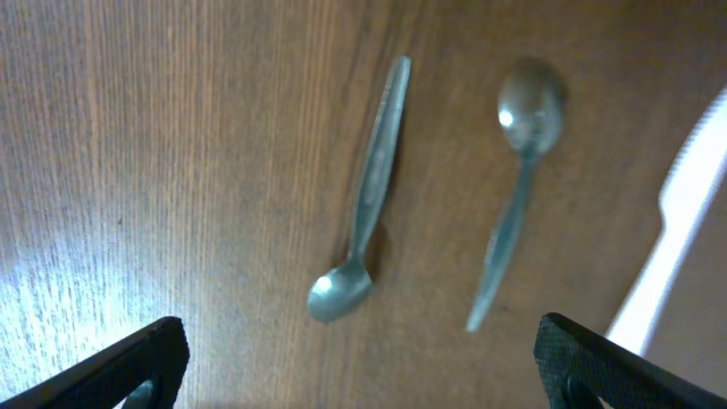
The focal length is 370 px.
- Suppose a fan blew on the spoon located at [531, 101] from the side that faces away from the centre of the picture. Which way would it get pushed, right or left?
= left
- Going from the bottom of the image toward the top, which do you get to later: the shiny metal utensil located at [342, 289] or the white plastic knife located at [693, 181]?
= the white plastic knife
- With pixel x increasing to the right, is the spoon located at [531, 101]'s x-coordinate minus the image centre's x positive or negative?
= positive
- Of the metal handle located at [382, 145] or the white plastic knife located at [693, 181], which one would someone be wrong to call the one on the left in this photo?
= the white plastic knife
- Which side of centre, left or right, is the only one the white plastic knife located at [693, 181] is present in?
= right
